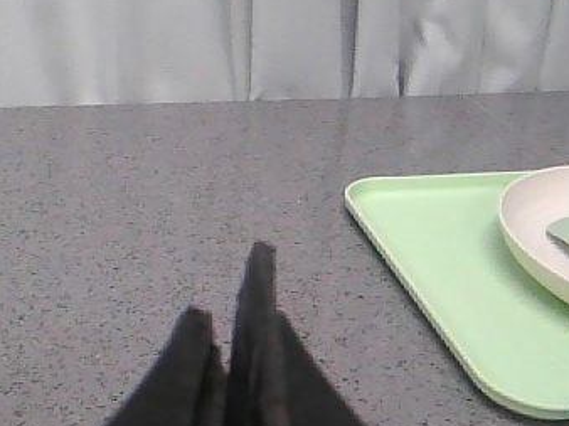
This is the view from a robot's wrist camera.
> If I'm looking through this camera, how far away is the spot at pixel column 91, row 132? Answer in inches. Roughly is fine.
28 inches.
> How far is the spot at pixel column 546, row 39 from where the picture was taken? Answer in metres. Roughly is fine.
0.90 metres.
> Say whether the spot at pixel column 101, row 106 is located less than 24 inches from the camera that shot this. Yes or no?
No.
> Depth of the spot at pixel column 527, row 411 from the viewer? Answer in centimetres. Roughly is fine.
42 centimetres.
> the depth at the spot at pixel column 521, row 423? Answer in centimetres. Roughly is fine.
42 centimetres.
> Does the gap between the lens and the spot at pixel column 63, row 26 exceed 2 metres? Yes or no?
No.
